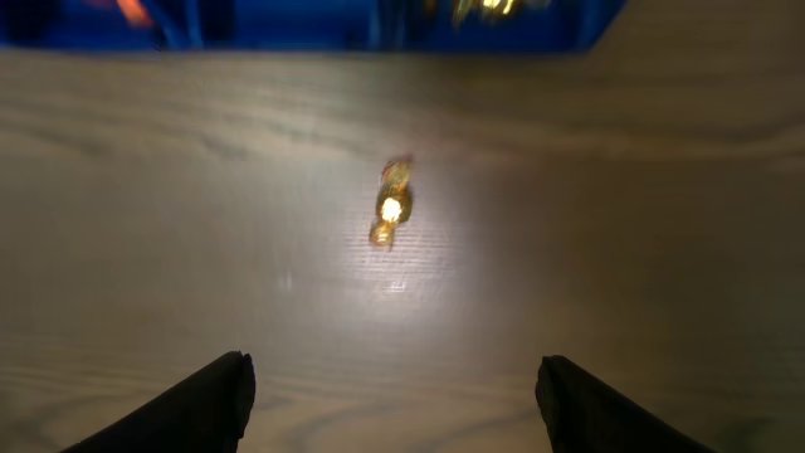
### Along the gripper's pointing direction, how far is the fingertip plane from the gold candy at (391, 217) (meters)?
Only counting the approach direction, the gold candy at (391, 217) is forward of the fingertip plane by 0.162 m.

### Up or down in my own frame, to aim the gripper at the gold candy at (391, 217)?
In the gripper's own frame, pointing straight at the gold candy at (391, 217) requires the gripper to move down.

